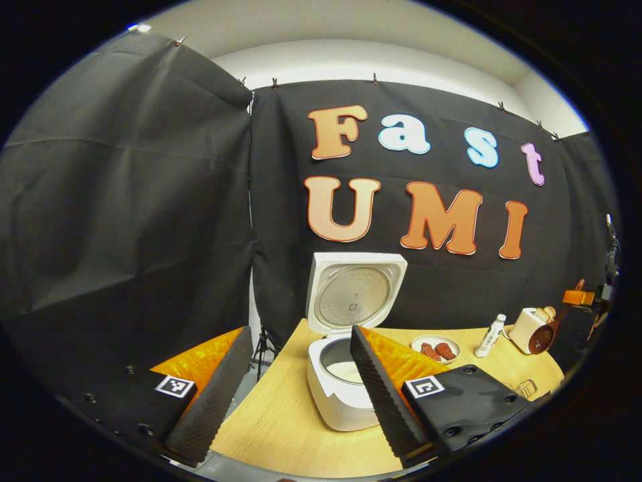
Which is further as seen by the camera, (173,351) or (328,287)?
(173,351)

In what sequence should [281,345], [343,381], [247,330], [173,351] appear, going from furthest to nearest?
[281,345], [173,351], [343,381], [247,330]

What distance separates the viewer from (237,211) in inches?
35.05

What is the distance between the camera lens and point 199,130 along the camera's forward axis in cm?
61.3

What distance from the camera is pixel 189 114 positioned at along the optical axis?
0.544 meters

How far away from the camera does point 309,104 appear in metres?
0.844

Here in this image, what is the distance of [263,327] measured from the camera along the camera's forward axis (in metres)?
1.126

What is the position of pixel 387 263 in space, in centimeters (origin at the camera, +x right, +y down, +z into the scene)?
(14.6, 5.5, 44.8)

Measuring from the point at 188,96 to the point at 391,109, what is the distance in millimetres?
852

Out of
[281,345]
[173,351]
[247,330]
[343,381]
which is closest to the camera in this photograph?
[247,330]

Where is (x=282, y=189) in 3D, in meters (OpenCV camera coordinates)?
(-0.174, -0.269, 0.949)

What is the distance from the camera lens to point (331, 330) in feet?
1.682

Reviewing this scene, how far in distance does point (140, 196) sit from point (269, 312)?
912mm

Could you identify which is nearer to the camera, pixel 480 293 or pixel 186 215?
pixel 186 215

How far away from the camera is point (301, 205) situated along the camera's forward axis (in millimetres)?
935

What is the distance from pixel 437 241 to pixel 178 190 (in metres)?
0.978

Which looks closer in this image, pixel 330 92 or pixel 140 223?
pixel 140 223

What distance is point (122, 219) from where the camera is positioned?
1.251ft

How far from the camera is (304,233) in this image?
0.939 m

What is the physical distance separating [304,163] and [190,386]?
0.952 m

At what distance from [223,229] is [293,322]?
0.669 meters

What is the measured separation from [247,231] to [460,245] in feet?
3.160

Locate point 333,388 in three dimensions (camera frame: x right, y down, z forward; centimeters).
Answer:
(3.2, 32.3, 32.2)
